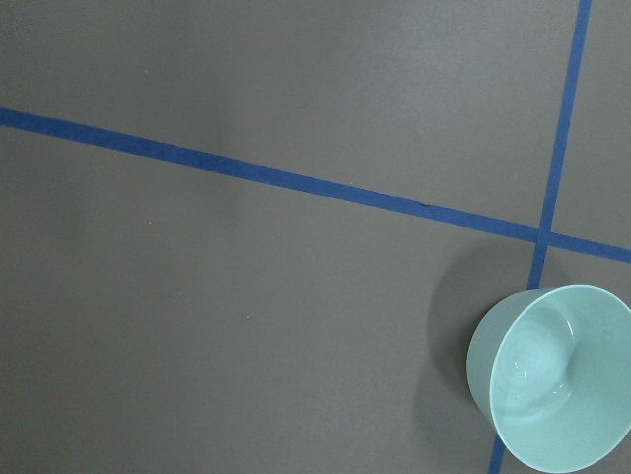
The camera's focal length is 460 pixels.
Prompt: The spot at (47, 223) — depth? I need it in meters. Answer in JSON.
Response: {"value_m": 0.25}

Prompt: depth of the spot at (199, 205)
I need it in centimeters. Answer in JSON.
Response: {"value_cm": 27}

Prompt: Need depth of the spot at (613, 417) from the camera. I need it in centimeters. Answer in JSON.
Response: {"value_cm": 30}

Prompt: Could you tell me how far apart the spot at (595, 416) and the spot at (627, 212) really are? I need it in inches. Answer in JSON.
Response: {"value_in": 6}

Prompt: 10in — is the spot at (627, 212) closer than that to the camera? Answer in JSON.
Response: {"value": false}

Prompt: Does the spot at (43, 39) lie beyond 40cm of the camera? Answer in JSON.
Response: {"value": false}

